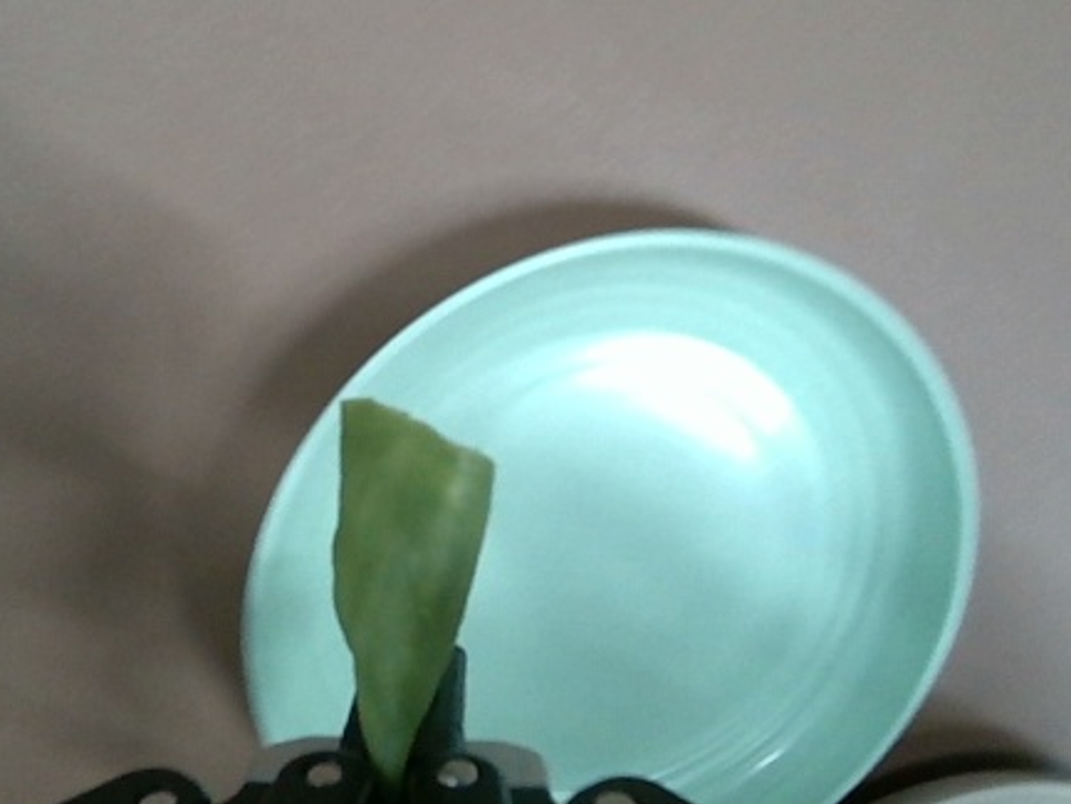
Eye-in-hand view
Operator: In terms of the image's left and right, which way does the mint plate near (763, 503) go to reach the lettuce?
Robot: left
Operator: To reach the lettuce, which is stationary, would the mint plate near (763, 503) move closer to the camera or farther from the camera?
Robot: closer
